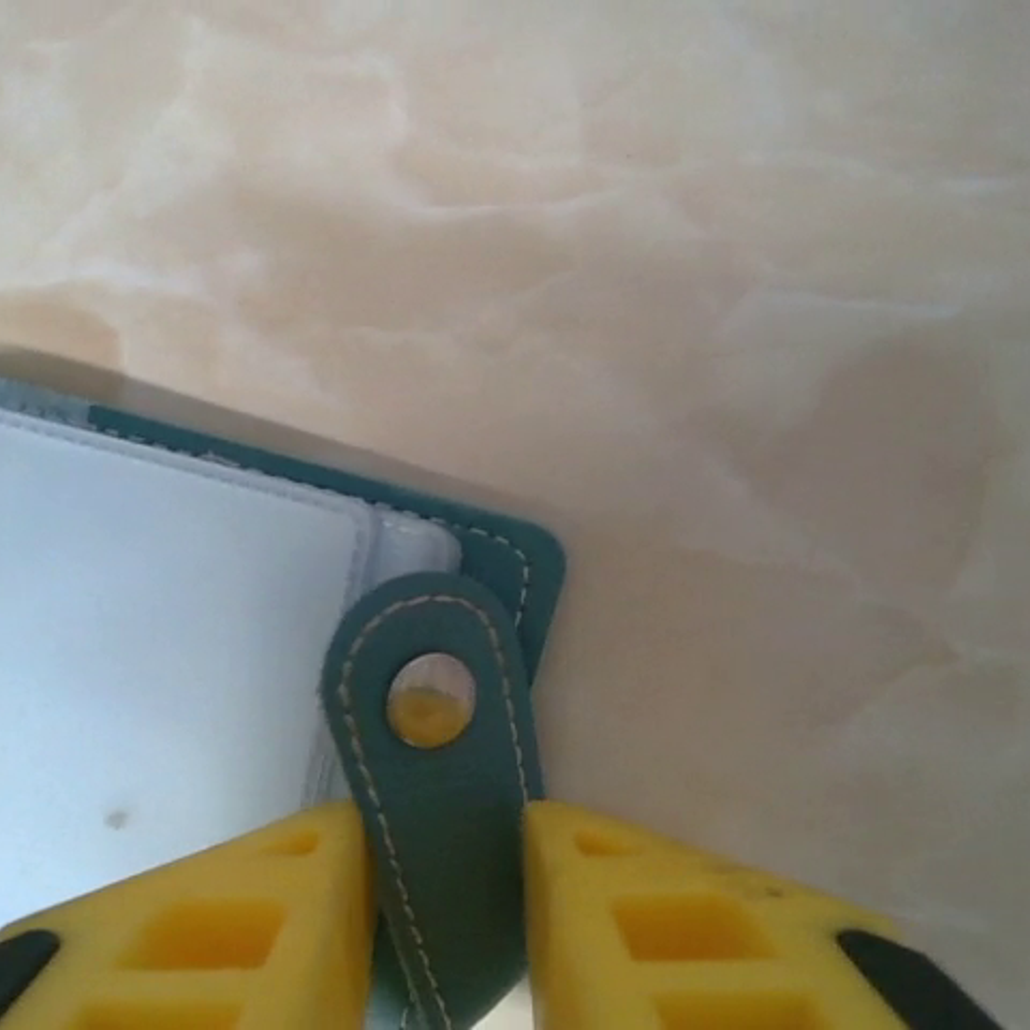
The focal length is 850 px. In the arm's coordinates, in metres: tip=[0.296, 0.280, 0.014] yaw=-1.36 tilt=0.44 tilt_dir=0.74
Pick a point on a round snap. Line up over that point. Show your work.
Round snap: pixel (430, 702)
Where the gripper would land: (452, 843)
Error right in the image ~ 0.000 m
Error up in the image ~ 0.017 m
Image right, in the arm's axes = (cos(yaw), sin(yaw)) = (cos(-1.36), sin(-1.36)) = (0.209, -0.978)
Image up, in the arm's axes = (-sin(yaw), cos(yaw)) = (0.978, 0.209)
Move = error right * image right + error up * image up = 0.000 * (0.209, -0.978) + 0.017 * (0.978, 0.209) = (0.017, 0.004) m
Target = tip + move = (0.296, 0.280) + (0.017, 0.004) = (0.313, 0.284) m
Distance to move = sqrt(0.017**2 + 0.004**2) = 0.017 m
Lined up to begin with (within 0.02 m)? 0.017 < 0.02, so yes
